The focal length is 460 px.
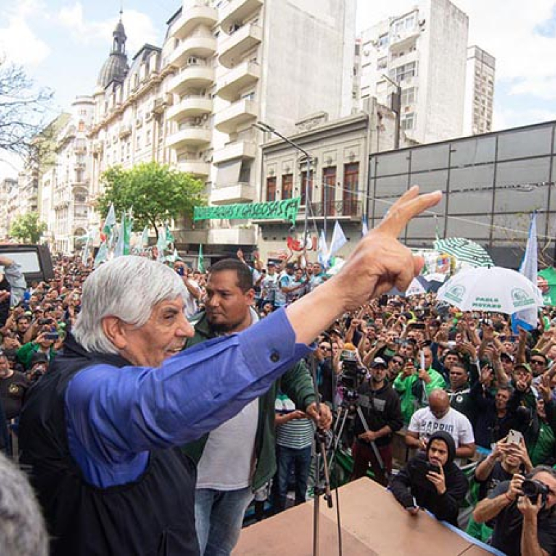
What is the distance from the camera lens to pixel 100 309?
4.23 feet

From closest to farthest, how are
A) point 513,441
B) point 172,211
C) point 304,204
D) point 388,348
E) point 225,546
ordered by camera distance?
point 225,546
point 513,441
point 388,348
point 304,204
point 172,211

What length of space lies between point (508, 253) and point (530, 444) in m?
16.2

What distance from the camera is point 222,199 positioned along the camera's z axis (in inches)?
1289

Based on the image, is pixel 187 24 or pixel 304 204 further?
pixel 187 24

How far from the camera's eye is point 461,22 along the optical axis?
3669cm

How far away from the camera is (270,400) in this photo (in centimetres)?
247

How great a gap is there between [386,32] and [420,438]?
50278 mm

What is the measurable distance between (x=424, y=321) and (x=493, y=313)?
2241mm

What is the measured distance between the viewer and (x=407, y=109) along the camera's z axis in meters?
36.8

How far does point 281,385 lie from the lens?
2752 mm

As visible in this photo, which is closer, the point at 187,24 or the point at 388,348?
the point at 388,348

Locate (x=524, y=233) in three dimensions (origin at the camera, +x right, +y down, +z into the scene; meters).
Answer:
(9.39, -1.71, 17.62)

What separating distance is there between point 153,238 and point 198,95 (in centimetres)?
1286

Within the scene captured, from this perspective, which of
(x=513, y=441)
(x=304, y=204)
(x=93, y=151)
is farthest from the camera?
(x=93, y=151)

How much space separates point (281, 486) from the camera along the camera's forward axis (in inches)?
180

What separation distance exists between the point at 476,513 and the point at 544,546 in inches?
18.4

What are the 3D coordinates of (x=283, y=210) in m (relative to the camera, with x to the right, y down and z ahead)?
(0.28, -3.21, 22.00)

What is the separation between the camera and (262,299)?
12.7 m

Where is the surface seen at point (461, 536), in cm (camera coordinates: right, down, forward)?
(116, 163, 291)

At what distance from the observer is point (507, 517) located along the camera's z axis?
3000 mm

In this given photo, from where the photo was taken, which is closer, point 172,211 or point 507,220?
point 507,220

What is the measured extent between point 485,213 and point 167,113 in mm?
28625
